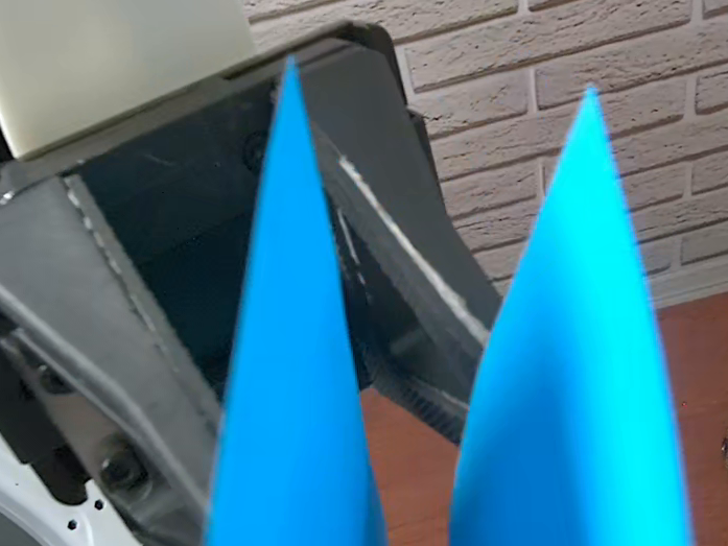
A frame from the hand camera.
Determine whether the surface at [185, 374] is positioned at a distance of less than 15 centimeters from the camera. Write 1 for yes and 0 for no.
1
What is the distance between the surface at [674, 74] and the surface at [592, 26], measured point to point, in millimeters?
100
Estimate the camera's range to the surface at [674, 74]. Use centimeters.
65.6
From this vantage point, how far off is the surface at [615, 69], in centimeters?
64.9
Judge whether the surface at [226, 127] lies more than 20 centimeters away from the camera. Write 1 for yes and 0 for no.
0
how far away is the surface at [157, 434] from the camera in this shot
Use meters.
0.102
